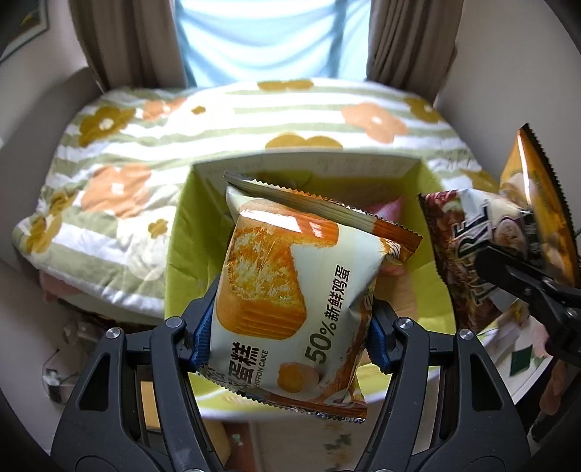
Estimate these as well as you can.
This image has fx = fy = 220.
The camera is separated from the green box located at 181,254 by nineteen centimetres.
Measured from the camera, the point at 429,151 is seventy-five centimetres away.
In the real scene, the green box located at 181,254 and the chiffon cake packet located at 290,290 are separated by fifteen centimetres, point to point.
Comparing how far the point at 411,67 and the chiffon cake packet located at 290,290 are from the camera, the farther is the point at 411,67.
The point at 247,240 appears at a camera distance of eight centimetres.
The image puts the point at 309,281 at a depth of eight centimetres.
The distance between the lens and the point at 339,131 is seventy-six centimetres.
